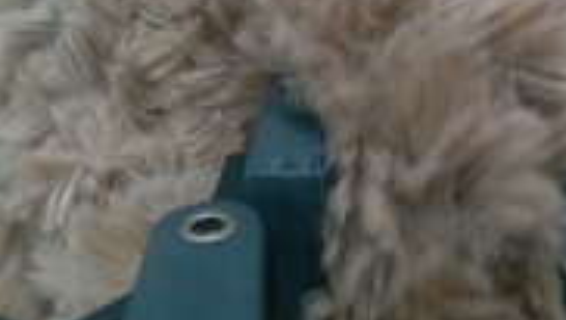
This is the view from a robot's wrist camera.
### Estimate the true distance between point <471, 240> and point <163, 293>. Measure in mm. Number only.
34

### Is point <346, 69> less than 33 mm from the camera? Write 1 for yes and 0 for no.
0

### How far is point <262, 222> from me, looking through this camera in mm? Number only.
79

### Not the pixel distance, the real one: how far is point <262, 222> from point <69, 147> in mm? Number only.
47

